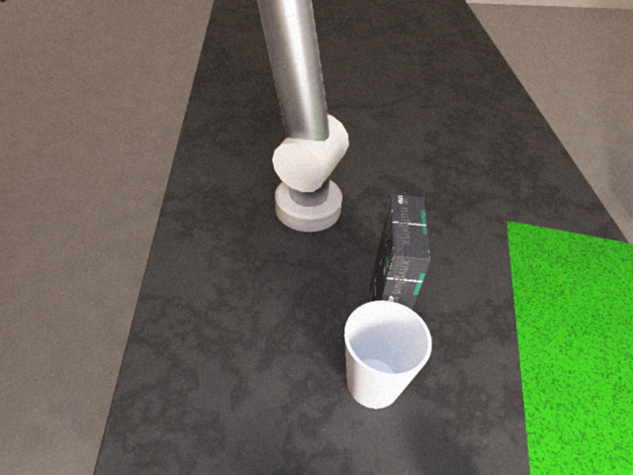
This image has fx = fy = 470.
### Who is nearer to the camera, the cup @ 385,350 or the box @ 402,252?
The closer one is the box.

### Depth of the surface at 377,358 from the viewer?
Close to 570 millimeters.

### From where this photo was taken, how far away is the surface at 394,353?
Somewhere near 550 millimeters.

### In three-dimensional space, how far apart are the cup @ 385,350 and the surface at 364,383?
Looks like 80 millimeters.

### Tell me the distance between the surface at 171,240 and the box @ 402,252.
~369 millimeters

